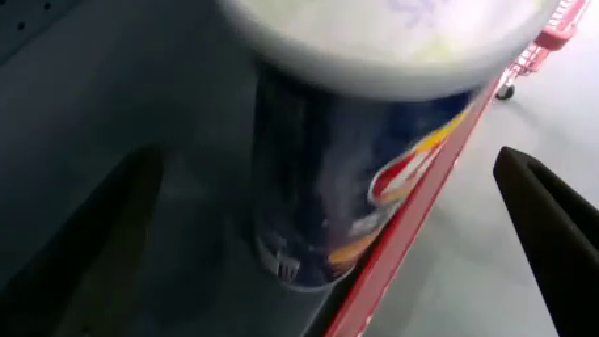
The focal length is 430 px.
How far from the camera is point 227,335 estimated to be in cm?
23.5

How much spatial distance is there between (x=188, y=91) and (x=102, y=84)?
6.1cm

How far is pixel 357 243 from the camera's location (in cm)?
17.4

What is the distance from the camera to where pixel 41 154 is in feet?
0.921

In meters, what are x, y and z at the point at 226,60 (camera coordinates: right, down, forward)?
(-0.054, -0.079, 0.321)

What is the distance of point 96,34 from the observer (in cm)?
32.8

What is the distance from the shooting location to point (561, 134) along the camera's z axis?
4.476 feet

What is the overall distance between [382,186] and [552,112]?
1.519 m

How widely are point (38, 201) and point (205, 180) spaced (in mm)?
103

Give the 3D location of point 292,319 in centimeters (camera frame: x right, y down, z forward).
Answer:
(-0.4, 8.5, 24.0)

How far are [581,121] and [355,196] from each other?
60.60 inches

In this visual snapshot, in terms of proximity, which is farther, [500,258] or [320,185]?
[500,258]

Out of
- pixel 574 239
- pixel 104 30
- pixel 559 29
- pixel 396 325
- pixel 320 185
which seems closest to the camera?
pixel 574 239

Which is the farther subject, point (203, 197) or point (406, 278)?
point (406, 278)

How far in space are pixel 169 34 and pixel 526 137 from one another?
1.338 meters

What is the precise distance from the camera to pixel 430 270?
1.225 meters

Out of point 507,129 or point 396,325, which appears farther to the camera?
point 507,129

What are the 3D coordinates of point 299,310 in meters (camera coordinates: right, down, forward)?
(0.000, 0.080, 0.242)

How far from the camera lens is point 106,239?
0.086 meters

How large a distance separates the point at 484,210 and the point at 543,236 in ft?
4.328

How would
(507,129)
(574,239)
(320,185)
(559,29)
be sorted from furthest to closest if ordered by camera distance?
(507,129) → (559,29) → (320,185) → (574,239)

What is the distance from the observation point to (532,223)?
106mm

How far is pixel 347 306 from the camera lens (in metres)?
0.249
